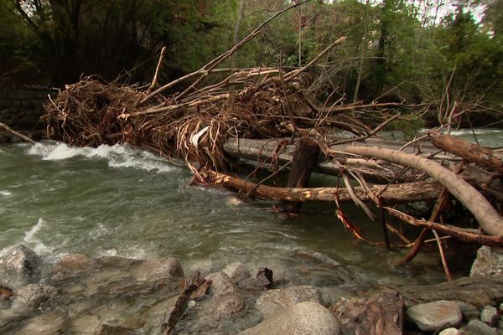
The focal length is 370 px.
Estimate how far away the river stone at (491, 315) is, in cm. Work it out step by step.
Endpoints: (479, 315), (500, 315)
Actual span: about 11.3 cm
Span in the image = 500 - 479 = 21 px
Distance from the camera = focal length * actual span / span in the image = 370 * 11.3 / 21 = 199.1 cm
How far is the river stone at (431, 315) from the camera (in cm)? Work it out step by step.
Endpoints: (409, 320), (461, 310)
Actual span: about 28.2 cm
Span in the image = sqrt((461 - 409)^2 + (320 - 310)^2) = 53 px
Distance from the camera = focal length * actual span / span in the image = 370 * 28.2 / 53 = 196.9 cm
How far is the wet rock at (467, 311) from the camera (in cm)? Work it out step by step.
Endpoints: (455, 301), (479, 309)
Actual span: about 14.0 cm
Span in the image = sqrt((479 - 455)^2 + (309 - 301)^2) = 25 px
Distance from the camera = focal length * actual span / span in the image = 370 * 14.0 / 25 = 207.2 cm
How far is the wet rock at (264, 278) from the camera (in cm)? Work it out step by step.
Endpoints: (265, 267), (265, 288)
Actual span: about 16.6 cm
Span in the image = 288 - 267 = 21 px
Distance from the camera = focal length * actual span / span in the image = 370 * 16.6 / 21 = 292.5 cm
